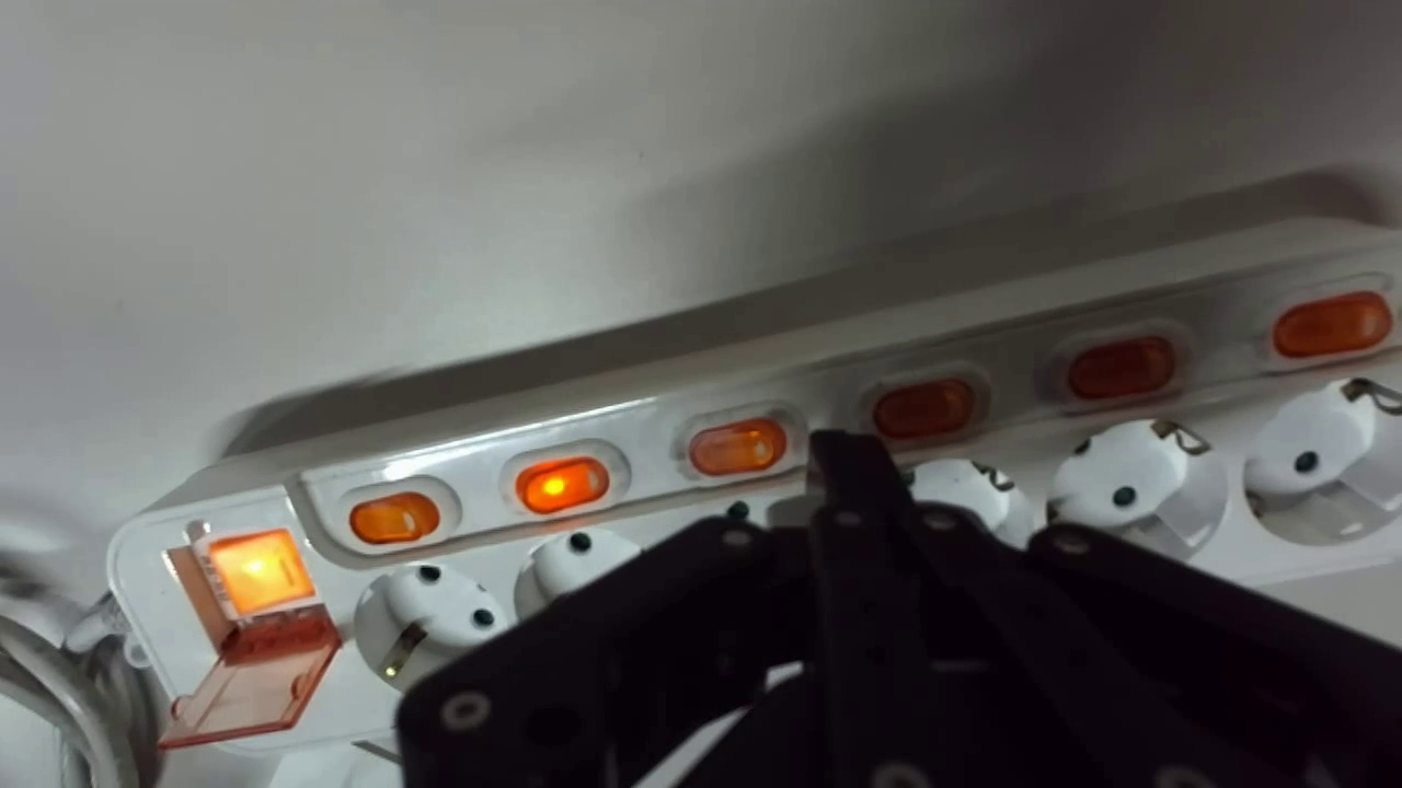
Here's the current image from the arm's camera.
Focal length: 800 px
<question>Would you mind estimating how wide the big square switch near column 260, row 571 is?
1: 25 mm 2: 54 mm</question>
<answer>1</answer>
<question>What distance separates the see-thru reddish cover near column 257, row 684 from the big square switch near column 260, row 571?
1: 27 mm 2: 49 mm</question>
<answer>1</answer>
